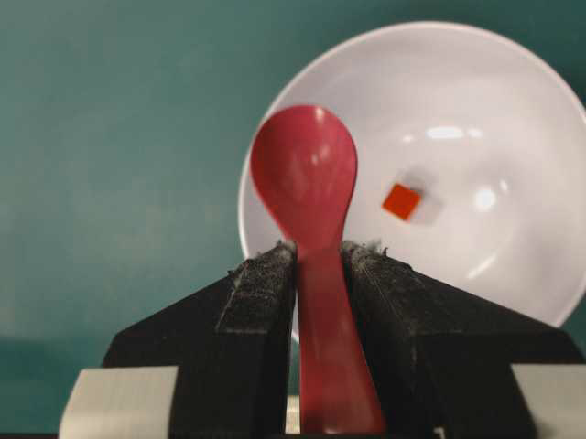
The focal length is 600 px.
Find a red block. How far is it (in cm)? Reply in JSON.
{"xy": [401, 200], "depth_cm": 27.3}
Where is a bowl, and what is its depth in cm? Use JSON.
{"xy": [514, 111], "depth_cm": 25.6}
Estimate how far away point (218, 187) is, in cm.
34.0
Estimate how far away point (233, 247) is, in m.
0.33
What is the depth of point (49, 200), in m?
0.39
